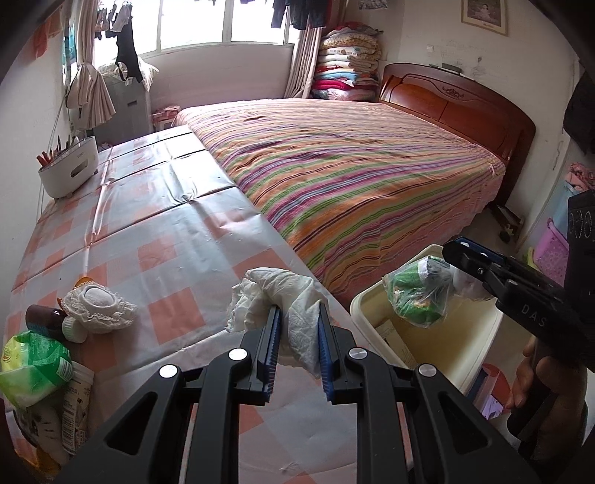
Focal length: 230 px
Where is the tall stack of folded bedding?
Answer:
On the bed, beside the headboard
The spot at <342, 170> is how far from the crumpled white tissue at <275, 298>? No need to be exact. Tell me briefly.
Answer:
The crumpled white tissue at <275, 298> and the spot at <342, 170> are 407 millimetres apart.
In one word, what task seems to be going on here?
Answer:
Tidying
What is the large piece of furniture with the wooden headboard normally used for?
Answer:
It is used for sleeping or resting.
